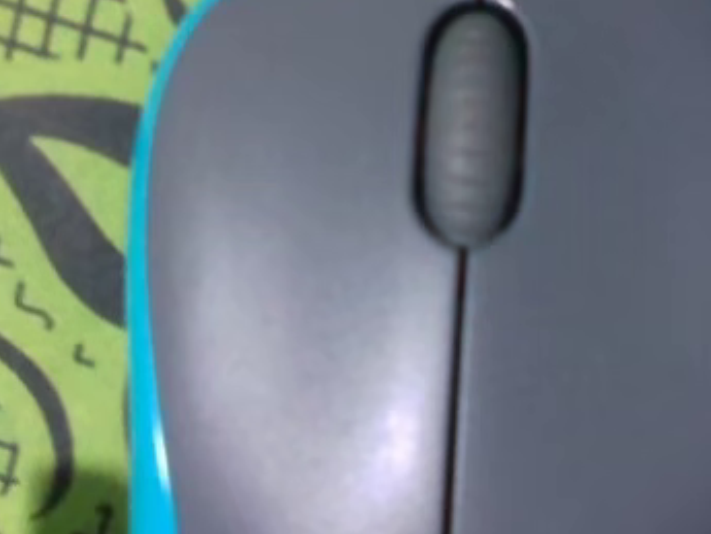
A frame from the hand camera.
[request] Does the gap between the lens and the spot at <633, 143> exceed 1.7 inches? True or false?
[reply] True.
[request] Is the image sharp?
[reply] No, it is rather blurry and lacks fine detail.
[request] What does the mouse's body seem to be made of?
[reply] Smooth plastic
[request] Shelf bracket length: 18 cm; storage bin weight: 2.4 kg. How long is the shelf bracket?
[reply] 18 cm
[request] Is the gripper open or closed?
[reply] Can't tell; no gripper is visible
